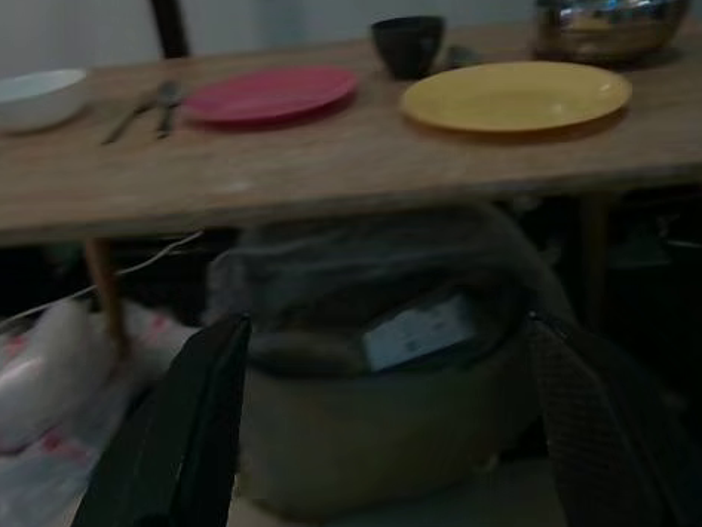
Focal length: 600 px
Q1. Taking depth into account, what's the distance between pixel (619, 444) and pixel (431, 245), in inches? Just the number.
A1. 32.5

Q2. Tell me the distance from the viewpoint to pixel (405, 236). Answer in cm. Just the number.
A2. 92.7

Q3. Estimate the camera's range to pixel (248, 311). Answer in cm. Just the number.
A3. 88.8

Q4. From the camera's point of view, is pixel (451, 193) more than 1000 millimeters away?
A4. no

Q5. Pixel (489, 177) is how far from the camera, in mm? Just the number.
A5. 480

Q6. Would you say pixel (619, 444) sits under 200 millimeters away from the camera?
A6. yes

